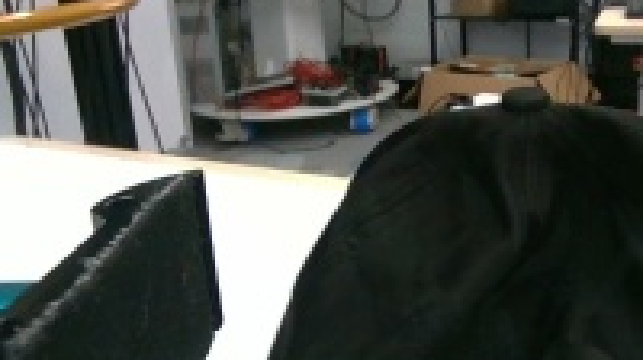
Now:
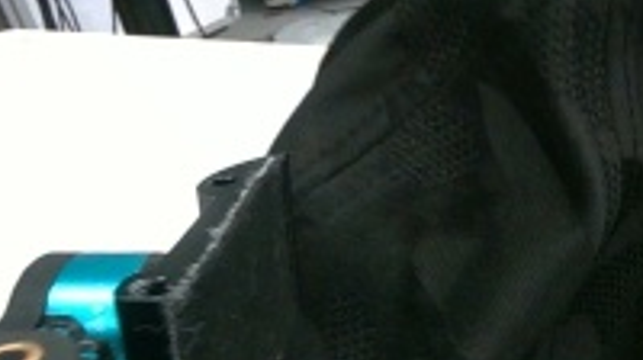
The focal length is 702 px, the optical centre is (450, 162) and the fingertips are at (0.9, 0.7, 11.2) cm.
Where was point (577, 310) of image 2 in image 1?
[502, 305]
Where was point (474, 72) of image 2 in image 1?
[459, 166]
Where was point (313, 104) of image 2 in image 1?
[365, 180]
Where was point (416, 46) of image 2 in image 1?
[428, 152]
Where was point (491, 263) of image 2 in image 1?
[461, 259]
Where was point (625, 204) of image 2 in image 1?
[531, 244]
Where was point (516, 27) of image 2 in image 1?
[481, 144]
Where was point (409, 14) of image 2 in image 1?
[426, 135]
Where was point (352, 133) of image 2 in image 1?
[391, 193]
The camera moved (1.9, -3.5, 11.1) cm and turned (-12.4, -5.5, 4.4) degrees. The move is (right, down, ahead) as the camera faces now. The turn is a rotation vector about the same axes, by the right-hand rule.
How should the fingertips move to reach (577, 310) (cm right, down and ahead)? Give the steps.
Match in image 1: (502, 305)
Lens distortion: small
Corrected for the turn = (502, 305) rotated by (12.4, 5.5, -4.4) degrees = (574, 145)
Disparity in y = 145 - 310 = -165 px
Pixels from centre = 145 - 162 = -17 px
Depth = (focal length * move down - pixels from centre * move ahead) / disparity = (702 * (-3.5) - (-17) * 11.1) / (-165) = (-2457 - (-188.7)) / (-165) = -2268.3 / (-165) = 13.7 cm
Right of the camera = (x - centre x) * depth / focal length = (577 - 450) * 13.7 / 702 = 2.5 cm
Down from the camera = (y - centre y) * depth / focal length = (310 - 162) * 13.7 / 702 = 2.9 cm
From the fingertips = (right, down, depth) - fingertips = (2.5, 2.9, 13.7) - (0.9, 0.7, 11.2) = (1.6, 2.2, 2.5) cm
Between the fingers? no
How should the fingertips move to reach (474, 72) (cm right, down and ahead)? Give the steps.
Match in image 1: (459, 166)
Lens distortion: small
Corrected for the turn = (459, 166) rotated by (12.4, 5.5, -4.4) degrees = (522, 8)
Disparity in y = 8 - 72 = -64 px
Pixels from centre = 8 - 162 = -154 px
Depth = (focal length * move down - pixels from centre * move ahead) / disparity = (702 * (-3.5) - (-154) * 11.1) / (-64) = (-2457 - (-1709.4)) / (-64) = -747.6 / (-64) = 11.7 cm
Right of the camera = (x - centre x) * depth / focal length = (474 - 450) * 11.7 / 702 = 0.4 cm
Down from the camera = (y - centre y) * depth / focal length = (72 - 162) * 11.7 / 702 = -1.5 cm
From the fingertips = (right, down, depth) - fingertips = (0.4, -1.5, 11.7) - (0.9, 0.7, 11.2) = (-0.5, -2.2, 0.5) cm
Between the fingers? no
